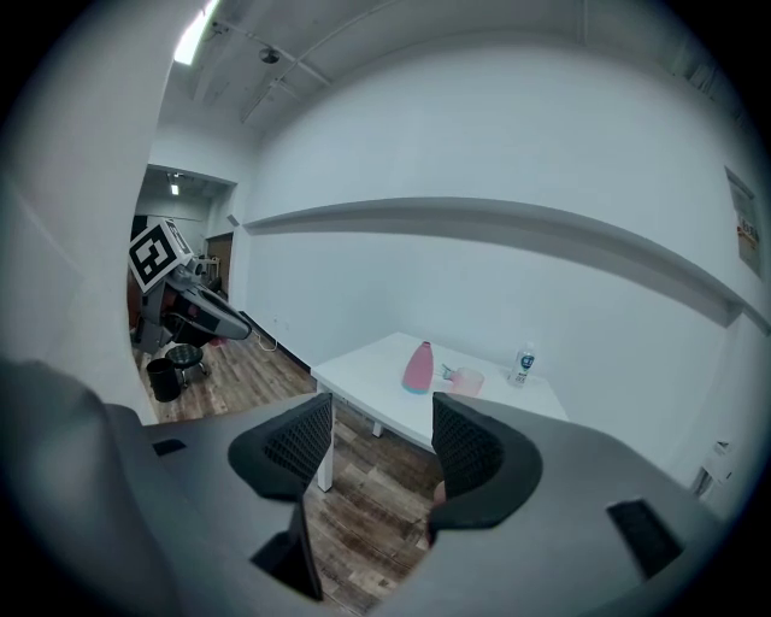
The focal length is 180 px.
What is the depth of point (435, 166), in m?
0.78
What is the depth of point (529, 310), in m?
0.74
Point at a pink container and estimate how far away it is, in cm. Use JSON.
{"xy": [418, 374], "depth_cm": 50.1}
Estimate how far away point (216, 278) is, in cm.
346.3
